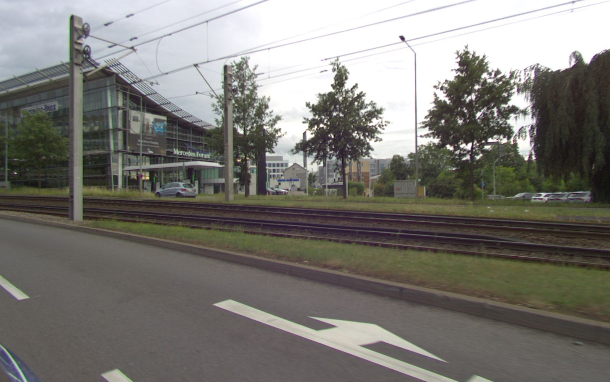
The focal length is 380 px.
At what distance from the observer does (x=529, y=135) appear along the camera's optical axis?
86.0 ft

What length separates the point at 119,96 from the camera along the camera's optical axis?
68874mm

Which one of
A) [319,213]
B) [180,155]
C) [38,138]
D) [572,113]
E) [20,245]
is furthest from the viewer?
[180,155]

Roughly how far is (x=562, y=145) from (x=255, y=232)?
72.7 ft

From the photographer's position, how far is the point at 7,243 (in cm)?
1015

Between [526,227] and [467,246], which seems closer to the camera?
[467,246]

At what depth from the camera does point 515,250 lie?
8363mm

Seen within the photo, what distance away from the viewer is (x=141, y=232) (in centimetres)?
1045

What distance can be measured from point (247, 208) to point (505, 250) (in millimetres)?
12102

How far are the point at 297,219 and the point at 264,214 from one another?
2.06m

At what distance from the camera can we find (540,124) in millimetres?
24414

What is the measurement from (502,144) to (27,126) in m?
56.9

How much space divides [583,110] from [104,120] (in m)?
69.1

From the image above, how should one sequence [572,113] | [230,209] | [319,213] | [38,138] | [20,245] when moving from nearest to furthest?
[20,245] → [319,213] → [230,209] → [572,113] → [38,138]

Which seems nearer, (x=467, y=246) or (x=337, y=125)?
(x=467, y=246)

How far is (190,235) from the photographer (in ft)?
32.3

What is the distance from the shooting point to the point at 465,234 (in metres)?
9.73

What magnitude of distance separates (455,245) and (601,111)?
67.9 feet

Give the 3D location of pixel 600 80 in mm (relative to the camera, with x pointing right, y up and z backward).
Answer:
(18143, 6596, -22507)

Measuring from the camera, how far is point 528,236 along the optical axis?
363 inches

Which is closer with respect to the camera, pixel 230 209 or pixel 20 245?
pixel 20 245

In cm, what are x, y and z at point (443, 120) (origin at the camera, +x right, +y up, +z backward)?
(870, 432, -2355)

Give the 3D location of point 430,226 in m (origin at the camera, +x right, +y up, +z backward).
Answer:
(3.75, -1.02, -11.32)
